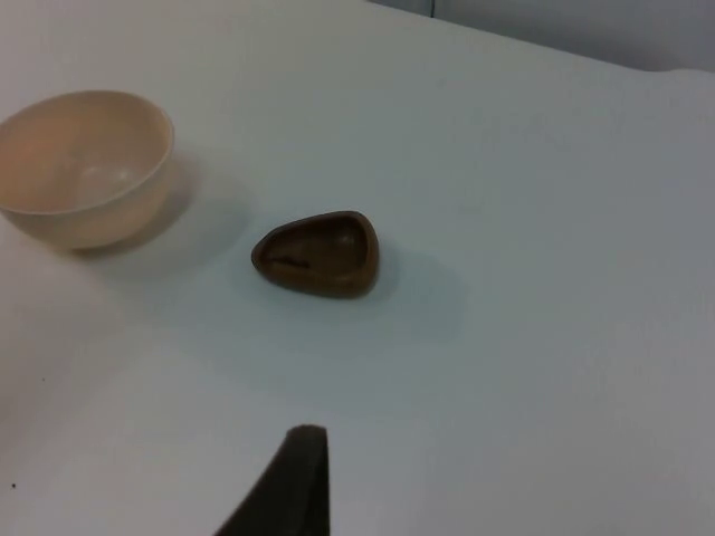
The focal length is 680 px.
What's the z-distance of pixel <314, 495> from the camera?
Approximately 93 millimetres.
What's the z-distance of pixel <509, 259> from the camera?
Approximately 522 millimetres.
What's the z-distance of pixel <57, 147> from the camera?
Approximately 566 millimetres.
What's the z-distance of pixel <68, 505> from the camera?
Approximately 403 millimetres.
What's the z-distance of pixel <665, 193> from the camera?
Approximately 566 millimetres.
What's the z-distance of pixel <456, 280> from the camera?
Approximately 510 millimetres.
